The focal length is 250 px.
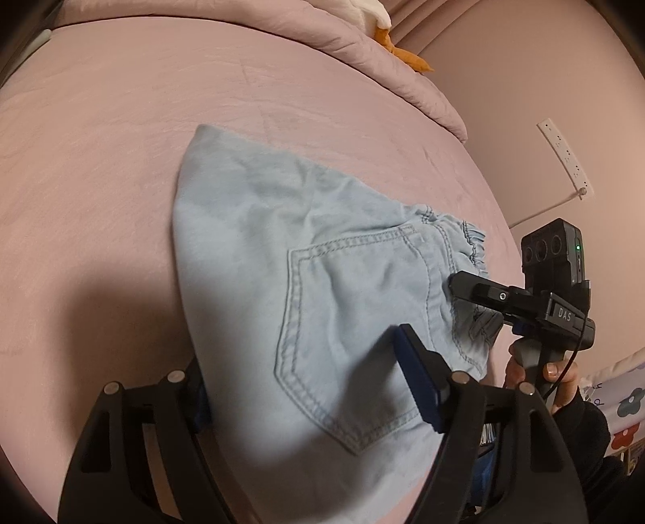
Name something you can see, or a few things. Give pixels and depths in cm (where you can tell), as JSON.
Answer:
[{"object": "rumpled pink duvet", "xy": [403, 69], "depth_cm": 47.3}, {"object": "back pocket", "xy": [355, 331], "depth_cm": 10.4}, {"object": "pink sheet", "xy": [101, 161]}]

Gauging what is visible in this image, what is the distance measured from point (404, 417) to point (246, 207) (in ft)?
0.41

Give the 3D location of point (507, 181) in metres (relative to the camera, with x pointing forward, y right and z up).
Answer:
(0.854, 0.838, 0.367)

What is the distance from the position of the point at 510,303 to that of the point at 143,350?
0.19 m

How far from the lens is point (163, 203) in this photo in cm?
10.2

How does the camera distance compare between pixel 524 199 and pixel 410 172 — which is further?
pixel 524 199

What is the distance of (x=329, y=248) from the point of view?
11.3 centimetres

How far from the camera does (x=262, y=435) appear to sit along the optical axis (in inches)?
2.81

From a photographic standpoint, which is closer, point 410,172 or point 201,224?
point 201,224

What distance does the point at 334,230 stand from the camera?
119 millimetres

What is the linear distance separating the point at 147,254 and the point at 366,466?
136mm

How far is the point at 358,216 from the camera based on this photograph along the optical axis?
0.13 m

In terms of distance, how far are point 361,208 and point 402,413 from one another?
109 millimetres

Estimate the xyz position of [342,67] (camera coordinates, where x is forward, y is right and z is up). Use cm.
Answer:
(36.2, 3.5, 37.0)

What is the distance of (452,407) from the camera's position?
0.205 feet

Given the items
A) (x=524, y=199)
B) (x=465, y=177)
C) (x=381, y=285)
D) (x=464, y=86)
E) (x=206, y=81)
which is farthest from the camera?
(x=464, y=86)

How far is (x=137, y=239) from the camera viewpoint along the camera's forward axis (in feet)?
0.29

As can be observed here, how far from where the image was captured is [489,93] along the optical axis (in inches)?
31.89
